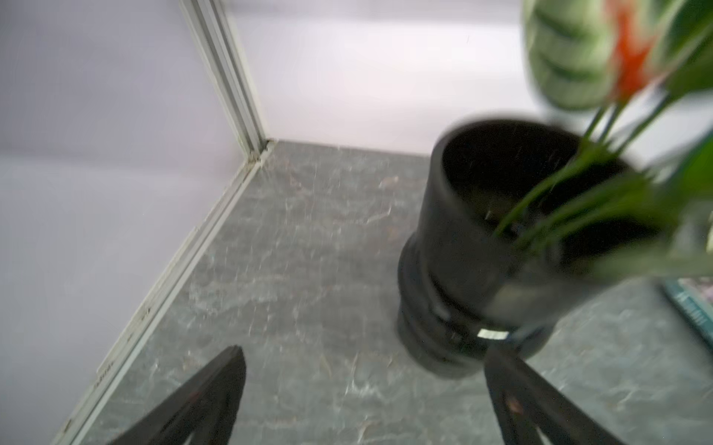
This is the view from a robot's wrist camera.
Q1. Please tell me the depth of the leafy plant as seen from the camera. Use centimetres.
A1. About 7.0 centimeters.

Q2. Which direction and how far sideways to align the fingertips with the leafy plant in centimetres?
A2. Maybe 8.2 centimeters to the right.

